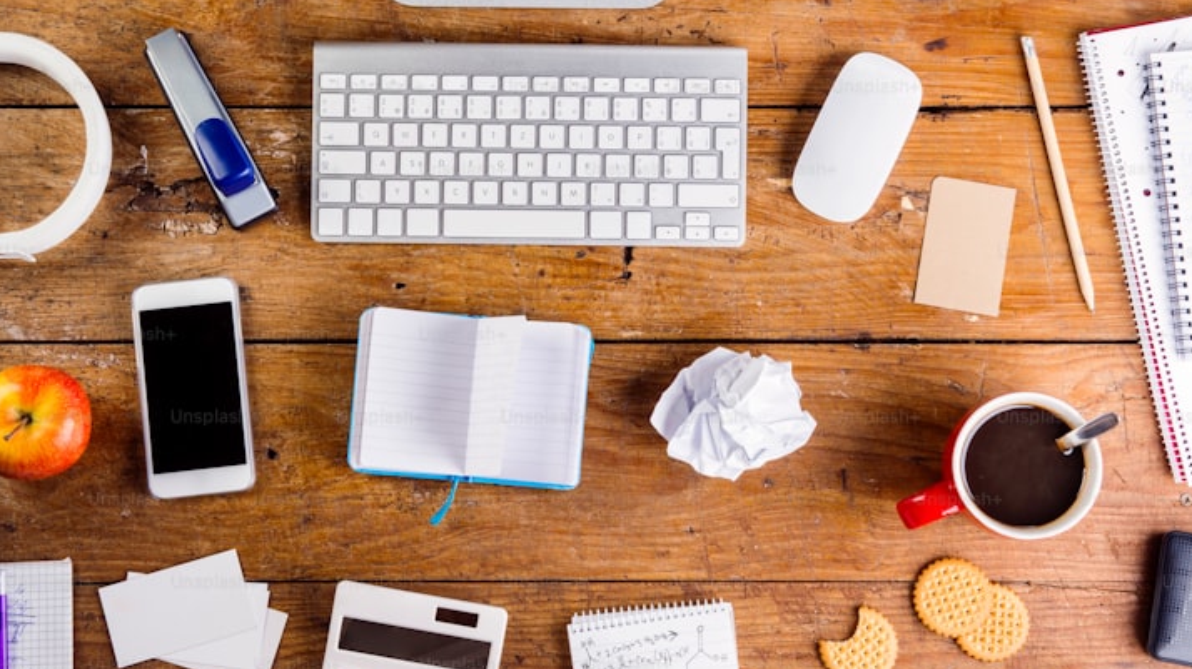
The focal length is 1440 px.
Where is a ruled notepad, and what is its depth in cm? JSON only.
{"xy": [469, 397], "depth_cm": 91.5}
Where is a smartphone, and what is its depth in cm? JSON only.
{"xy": [192, 387], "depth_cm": 92.9}
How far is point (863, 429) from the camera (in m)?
0.954
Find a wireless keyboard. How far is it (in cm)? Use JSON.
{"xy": [528, 145], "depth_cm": 94.2}
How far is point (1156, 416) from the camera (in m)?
0.951
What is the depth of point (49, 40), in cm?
96.7
